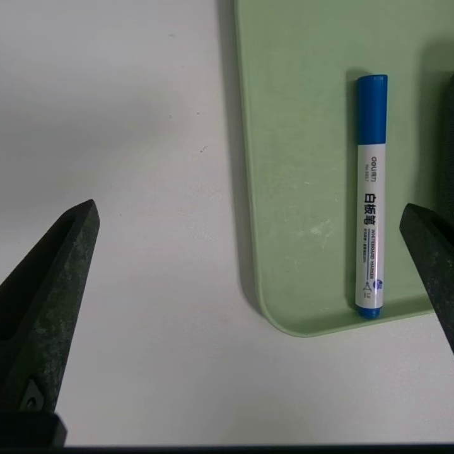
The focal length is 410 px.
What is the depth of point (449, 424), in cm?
30.2
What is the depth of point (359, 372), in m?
0.276
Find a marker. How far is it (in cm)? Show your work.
Position in the image: (371, 115)
Opposite edges: (370, 318), (372, 75)
Size in pixels = sqrt((372 - 370)^2 + (318 - 75)^2) = 243 px
Real size: about 14.3 cm
Distance = focal length * real size / size in pixels = 410 * 14.3 / 243 = 24.1 cm
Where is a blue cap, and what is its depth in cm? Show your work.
Position in the image: (373, 84)
Opposite edges: (372, 75), (372, 144)
Size in pixels = 144 - 75 = 69 px
Real size: about 3.7 cm
Distance = focal length * real size / size in pixels = 410 * 3.7 / 69 = 22.0 cm
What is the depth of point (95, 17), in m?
0.204
